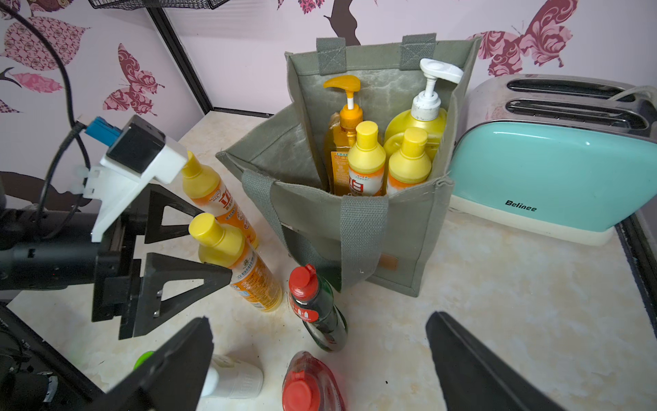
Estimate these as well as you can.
spatial distance pixel 500,92 to the small orange bottle located at 231,257: 48.2 centimeters.
measured distance the orange pump bottle located at 343,135 to the yellow pump bottle located at 420,121: 11.5 centimeters.
pixel 343,358 camera distance: 35.9 centimeters.
